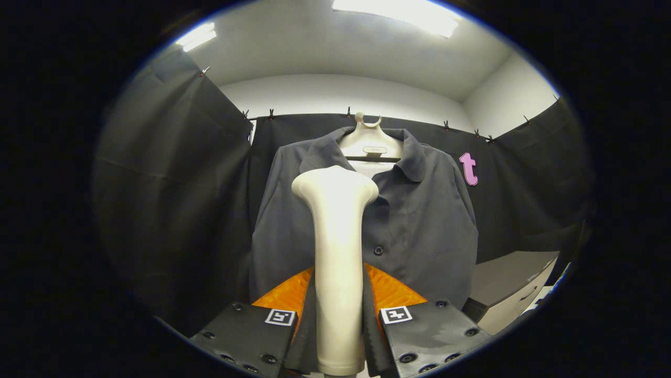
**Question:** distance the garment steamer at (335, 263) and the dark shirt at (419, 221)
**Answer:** 23.5 centimetres

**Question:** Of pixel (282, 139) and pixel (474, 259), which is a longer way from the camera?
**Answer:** pixel (282, 139)

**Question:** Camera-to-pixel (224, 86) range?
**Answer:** 183.6 centimetres

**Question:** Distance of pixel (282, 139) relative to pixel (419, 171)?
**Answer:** 105.6 centimetres

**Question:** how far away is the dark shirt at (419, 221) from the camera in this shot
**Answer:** 29.1 centimetres

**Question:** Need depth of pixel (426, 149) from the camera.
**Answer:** 36.1 centimetres

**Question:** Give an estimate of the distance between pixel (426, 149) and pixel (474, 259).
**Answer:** 31.0 centimetres

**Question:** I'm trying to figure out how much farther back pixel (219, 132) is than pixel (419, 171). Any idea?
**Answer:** 42.8 centimetres

